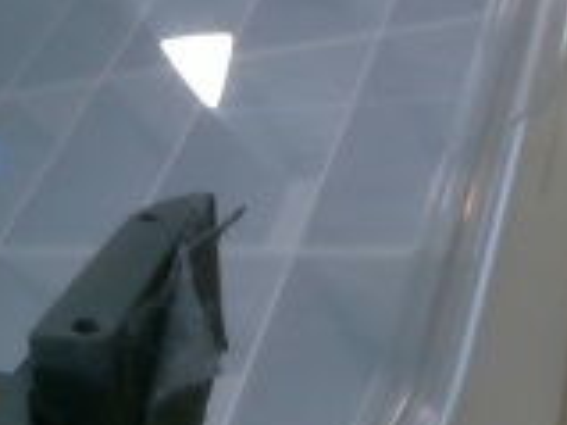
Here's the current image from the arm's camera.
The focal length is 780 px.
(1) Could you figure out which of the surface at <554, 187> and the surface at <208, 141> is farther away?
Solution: The surface at <208, 141>
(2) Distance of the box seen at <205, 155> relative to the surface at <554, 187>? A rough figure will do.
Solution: 106 millimeters
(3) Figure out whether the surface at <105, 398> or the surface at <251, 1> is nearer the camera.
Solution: The surface at <105, 398>
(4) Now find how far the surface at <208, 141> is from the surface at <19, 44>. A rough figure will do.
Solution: 137 millimeters
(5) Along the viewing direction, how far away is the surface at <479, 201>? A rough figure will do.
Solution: 155 millimeters
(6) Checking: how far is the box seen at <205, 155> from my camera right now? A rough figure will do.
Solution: 242 millimeters
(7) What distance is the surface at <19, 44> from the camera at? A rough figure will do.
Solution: 339 millimeters
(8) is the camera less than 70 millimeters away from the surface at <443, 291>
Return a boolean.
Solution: False
